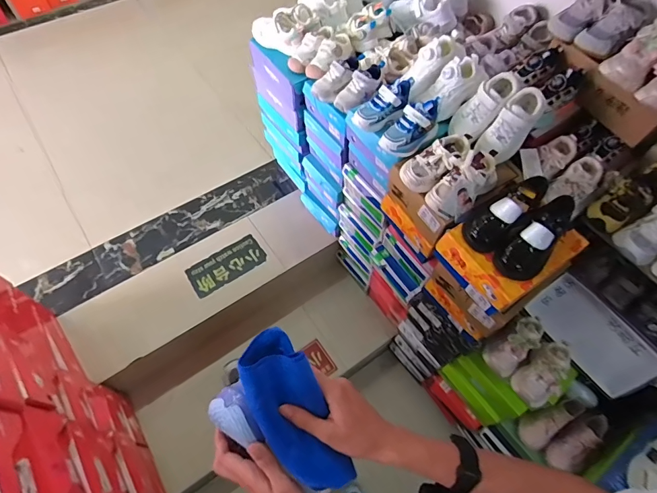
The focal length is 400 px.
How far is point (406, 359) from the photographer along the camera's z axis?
5.000ft

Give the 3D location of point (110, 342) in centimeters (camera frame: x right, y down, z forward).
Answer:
(-72.9, 32.1, 134.0)

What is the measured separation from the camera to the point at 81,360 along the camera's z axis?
1306mm

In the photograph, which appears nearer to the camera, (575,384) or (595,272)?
(595,272)

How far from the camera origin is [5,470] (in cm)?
64.7

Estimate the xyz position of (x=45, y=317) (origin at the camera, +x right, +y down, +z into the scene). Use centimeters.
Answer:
(-90.4, 22.7, 127.8)

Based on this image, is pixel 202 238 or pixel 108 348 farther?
pixel 202 238

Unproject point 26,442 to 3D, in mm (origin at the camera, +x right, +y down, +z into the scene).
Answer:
(-555, 361, 736)

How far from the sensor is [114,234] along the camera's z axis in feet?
5.091

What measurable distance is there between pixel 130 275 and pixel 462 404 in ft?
4.078

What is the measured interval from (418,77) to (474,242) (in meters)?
0.455

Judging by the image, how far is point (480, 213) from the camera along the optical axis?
32.18 inches

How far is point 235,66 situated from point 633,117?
187.9cm

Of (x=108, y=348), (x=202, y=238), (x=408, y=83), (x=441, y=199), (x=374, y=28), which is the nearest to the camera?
(x=441, y=199)

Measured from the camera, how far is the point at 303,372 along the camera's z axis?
468 millimetres

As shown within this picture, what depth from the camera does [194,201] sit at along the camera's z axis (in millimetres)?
1663

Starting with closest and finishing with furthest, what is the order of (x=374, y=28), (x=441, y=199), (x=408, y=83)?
1. (x=441, y=199)
2. (x=408, y=83)
3. (x=374, y=28)

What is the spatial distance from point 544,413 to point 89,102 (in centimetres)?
242.4

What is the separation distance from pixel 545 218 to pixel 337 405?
540 millimetres

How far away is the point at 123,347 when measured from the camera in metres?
1.350

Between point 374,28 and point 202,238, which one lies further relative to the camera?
point 202,238

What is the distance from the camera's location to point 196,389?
59.93 inches

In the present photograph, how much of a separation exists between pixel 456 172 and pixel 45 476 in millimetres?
956
